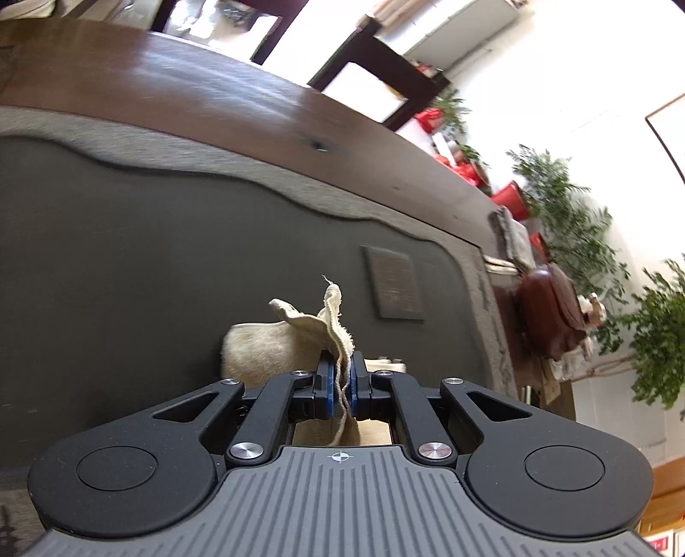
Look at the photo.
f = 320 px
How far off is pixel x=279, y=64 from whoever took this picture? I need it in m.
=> 1.733 meters
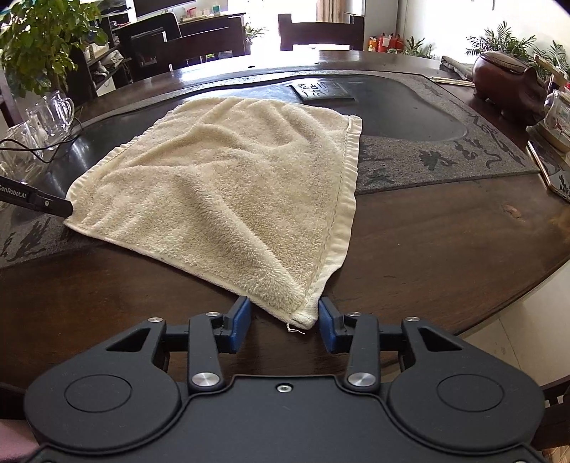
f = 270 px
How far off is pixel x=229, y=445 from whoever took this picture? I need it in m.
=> 0.036 meters
